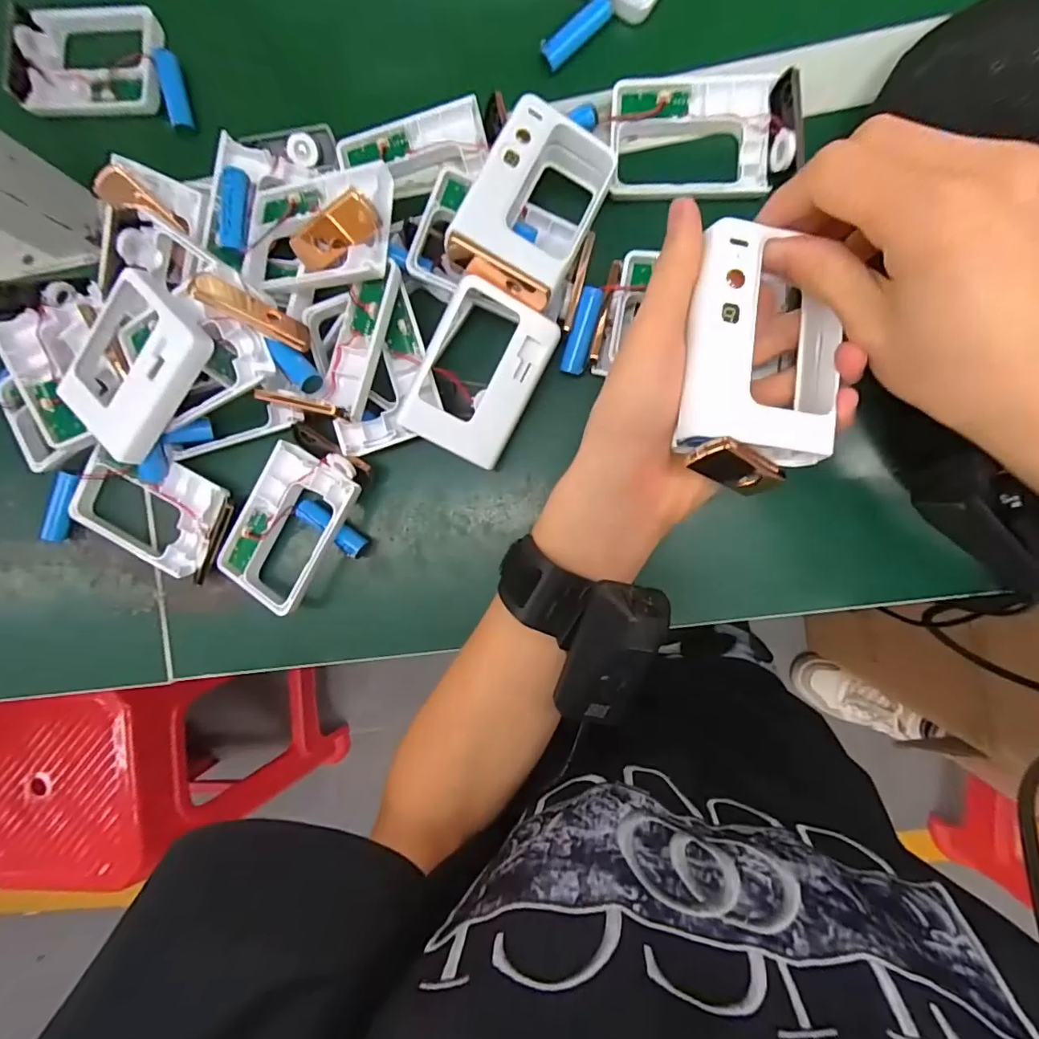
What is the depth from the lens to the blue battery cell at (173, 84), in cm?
35.1
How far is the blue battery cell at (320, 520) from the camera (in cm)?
33.2
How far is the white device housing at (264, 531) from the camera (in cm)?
33.1
